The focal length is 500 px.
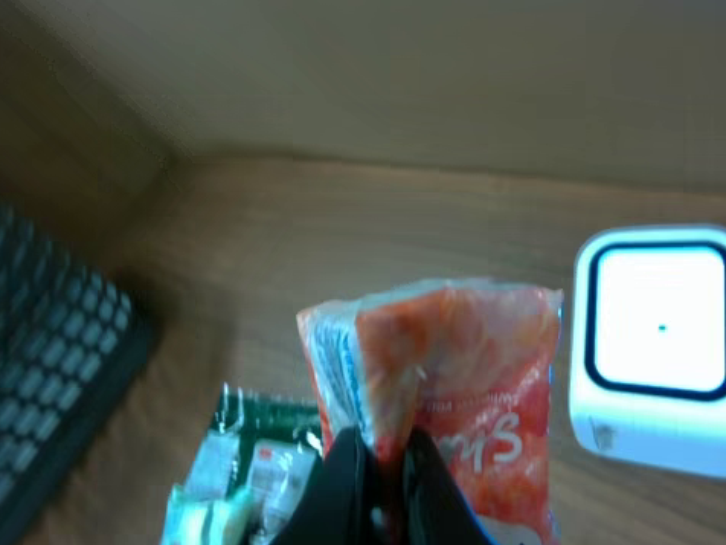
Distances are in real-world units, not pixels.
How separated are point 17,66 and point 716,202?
0.846 m

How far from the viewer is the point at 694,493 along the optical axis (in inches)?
10.69

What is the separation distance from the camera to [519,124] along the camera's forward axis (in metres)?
0.411

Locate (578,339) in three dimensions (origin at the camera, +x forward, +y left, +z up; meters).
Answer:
(0.280, -0.125, -0.039)

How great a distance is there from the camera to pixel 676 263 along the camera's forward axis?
26.2cm

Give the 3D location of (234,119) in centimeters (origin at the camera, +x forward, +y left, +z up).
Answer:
(66.8, 17.1, 20.4)

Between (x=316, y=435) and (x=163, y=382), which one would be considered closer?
(x=316, y=435)

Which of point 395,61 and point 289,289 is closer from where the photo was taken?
point 395,61

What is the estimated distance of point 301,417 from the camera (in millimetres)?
426

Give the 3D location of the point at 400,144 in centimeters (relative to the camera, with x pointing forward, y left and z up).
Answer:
(52.4, -4.0, 13.6)

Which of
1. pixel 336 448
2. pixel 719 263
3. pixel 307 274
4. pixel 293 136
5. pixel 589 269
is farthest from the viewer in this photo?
pixel 293 136

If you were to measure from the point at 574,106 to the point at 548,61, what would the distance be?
0.043 m

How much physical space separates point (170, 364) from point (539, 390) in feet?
1.733

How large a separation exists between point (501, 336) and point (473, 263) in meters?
0.334

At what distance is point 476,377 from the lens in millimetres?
106

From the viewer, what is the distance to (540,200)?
0.434 m

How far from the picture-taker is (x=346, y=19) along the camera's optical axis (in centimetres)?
40.3

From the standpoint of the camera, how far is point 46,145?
746 millimetres

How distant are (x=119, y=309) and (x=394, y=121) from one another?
381 mm

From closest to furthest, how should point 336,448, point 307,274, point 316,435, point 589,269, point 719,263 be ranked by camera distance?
point 336,448 → point 719,263 → point 589,269 → point 316,435 → point 307,274

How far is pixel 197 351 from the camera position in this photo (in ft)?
1.819

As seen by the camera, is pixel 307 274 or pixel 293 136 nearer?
pixel 307 274

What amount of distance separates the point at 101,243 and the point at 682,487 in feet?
2.734
